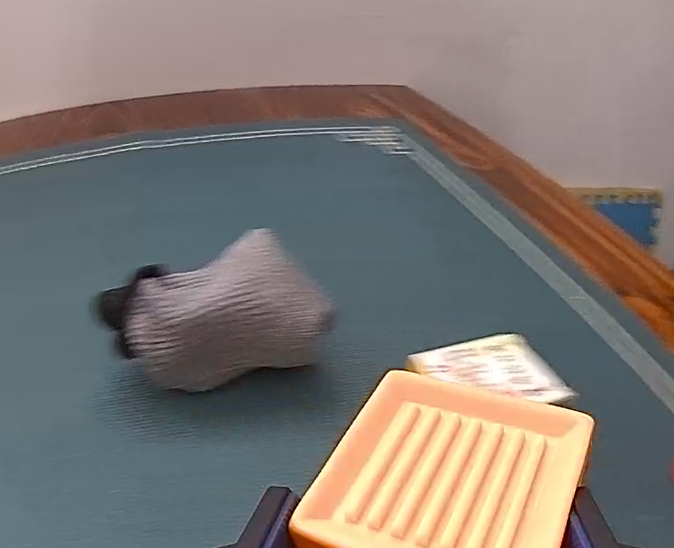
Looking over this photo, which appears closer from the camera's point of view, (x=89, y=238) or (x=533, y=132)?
(x=89, y=238)

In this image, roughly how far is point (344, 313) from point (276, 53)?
0.555m

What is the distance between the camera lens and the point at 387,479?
110 mm

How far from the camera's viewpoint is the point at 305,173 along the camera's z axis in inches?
19.36

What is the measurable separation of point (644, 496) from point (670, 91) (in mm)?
1110

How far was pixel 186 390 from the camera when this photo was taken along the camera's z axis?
0.261 metres

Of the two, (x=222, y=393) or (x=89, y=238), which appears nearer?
(x=222, y=393)

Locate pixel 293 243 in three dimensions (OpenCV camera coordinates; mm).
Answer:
(-30, -21, 383)

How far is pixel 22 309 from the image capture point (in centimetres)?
30.7

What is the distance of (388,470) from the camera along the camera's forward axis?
11.2 cm

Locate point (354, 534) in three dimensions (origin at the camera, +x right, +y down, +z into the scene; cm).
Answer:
(0.2, 5.0, 10.0)

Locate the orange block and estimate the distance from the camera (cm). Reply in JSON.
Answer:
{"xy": [451, 517], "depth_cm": 10.0}

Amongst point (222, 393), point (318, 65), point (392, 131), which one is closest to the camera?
point (222, 393)

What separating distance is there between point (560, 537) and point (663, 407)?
227 millimetres

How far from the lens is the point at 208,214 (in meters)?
0.415

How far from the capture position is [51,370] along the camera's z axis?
0.870ft

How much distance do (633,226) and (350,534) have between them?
126.0 cm

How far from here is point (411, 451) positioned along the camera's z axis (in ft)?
0.377
